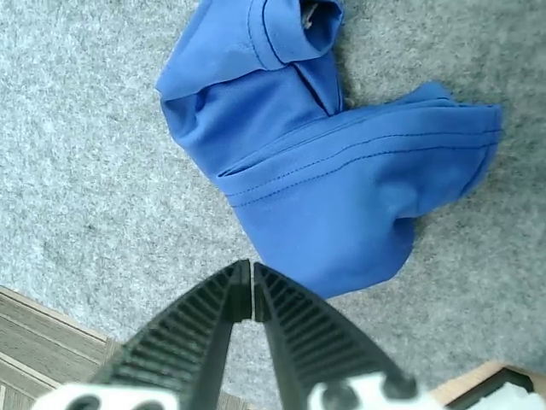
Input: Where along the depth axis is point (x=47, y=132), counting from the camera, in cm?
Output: approx. 28.4 cm
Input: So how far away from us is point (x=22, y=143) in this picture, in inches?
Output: approx. 11.5 in
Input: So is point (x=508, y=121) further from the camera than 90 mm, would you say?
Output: yep
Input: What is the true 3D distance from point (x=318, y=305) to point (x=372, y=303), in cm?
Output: approx. 13.6 cm
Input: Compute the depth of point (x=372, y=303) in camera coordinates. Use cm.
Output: approx. 23.0 cm
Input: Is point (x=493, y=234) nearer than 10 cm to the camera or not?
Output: nope
